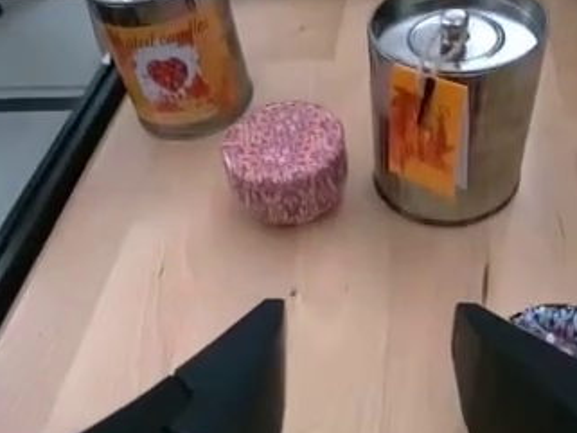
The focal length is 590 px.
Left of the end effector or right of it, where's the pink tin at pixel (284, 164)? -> left
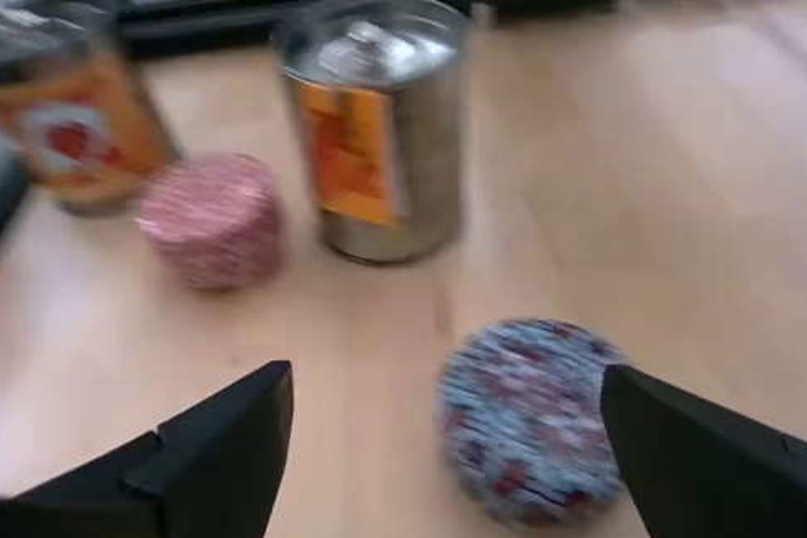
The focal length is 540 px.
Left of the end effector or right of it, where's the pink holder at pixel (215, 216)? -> left
